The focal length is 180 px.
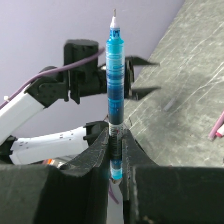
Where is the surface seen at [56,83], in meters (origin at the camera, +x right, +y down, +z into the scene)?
(-0.110, -0.056, 0.371)

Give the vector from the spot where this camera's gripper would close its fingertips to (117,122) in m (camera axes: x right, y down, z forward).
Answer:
(0.000, -0.011, -0.031)

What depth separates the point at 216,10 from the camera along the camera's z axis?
0.498 meters

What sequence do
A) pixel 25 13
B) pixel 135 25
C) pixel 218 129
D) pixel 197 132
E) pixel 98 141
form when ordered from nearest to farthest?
pixel 98 141 < pixel 218 129 < pixel 197 132 < pixel 25 13 < pixel 135 25

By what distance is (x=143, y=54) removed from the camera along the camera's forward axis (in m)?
0.750

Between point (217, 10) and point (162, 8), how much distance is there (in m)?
0.259

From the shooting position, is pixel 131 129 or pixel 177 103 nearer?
pixel 177 103

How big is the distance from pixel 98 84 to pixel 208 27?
36.2cm

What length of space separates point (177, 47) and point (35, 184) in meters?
0.642

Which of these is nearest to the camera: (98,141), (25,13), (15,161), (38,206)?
(38,206)

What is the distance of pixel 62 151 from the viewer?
49.0 cm

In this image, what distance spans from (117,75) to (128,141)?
0.040 metres

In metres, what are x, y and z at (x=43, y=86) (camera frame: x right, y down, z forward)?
(-0.136, -0.052, 0.372)

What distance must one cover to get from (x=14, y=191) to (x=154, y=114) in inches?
20.80

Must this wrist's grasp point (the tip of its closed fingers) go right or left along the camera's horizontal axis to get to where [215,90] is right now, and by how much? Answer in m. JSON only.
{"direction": "right", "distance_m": 0.222}

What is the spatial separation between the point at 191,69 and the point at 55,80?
351mm

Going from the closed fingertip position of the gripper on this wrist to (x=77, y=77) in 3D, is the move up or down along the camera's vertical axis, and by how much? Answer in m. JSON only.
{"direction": "up", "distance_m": 0.090}

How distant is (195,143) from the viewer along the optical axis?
374 mm

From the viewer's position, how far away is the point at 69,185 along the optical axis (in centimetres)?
4.2

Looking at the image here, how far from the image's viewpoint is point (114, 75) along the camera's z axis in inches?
3.91

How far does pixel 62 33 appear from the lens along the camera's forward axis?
65.6cm

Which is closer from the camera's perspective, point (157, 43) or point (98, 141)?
point (98, 141)

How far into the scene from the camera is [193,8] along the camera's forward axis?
60.7cm

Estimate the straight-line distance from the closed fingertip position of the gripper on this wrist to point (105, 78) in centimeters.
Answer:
27.9

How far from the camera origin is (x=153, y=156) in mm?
467

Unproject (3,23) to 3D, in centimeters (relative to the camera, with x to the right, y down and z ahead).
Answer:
(-34.8, -28.5, 60.4)
